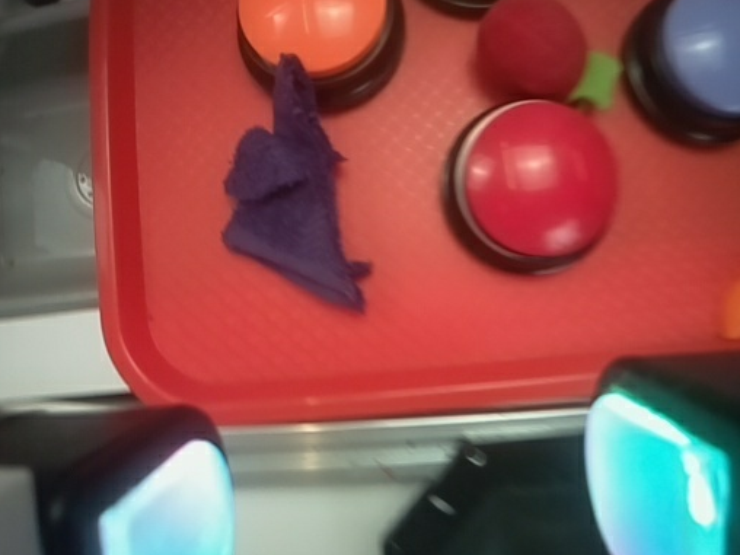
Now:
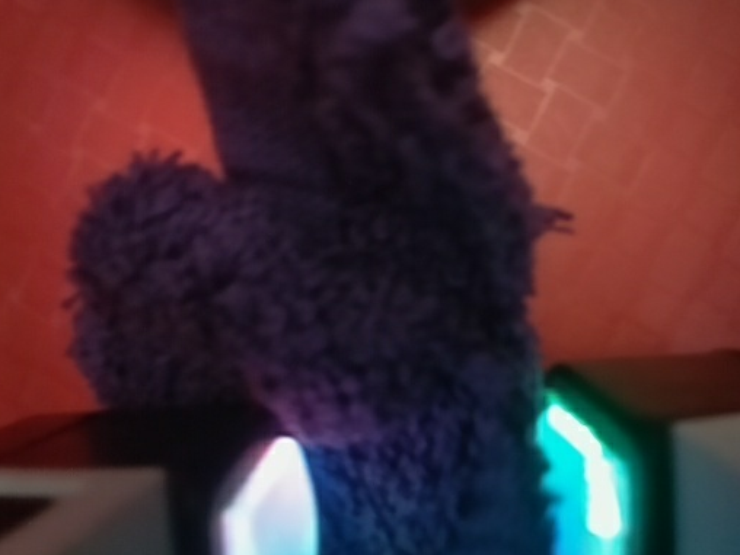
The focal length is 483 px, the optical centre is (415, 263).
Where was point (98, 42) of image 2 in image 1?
[244, 98]
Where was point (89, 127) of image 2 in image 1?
[237, 120]
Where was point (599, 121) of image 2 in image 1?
[376, 146]
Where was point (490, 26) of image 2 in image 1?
[352, 115]
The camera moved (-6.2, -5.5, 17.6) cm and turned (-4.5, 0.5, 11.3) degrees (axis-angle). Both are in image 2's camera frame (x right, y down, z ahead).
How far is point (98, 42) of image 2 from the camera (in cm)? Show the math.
Same point in image 1: (244, 98)
Lens distortion: too large to triangulate
Estimated depth ≈ 6.8 cm
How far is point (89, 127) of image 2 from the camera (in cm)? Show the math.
Same point in image 1: (237, 120)
Lens distortion: too large to triangulate
Estimated depth ≈ 6.8 cm
